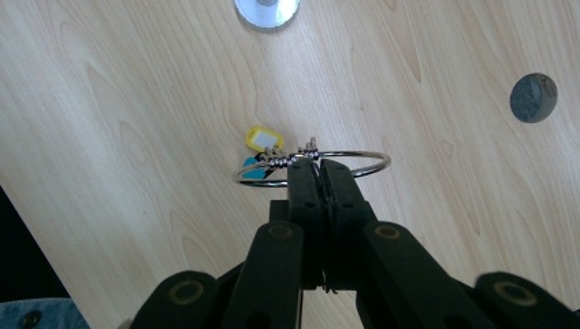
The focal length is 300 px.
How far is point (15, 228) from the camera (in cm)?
30.1
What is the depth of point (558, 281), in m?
0.339
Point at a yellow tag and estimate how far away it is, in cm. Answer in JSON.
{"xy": [264, 139], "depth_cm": 29.0}
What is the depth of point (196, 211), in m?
0.299
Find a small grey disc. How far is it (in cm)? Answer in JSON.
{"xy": [534, 98], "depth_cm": 30.7}
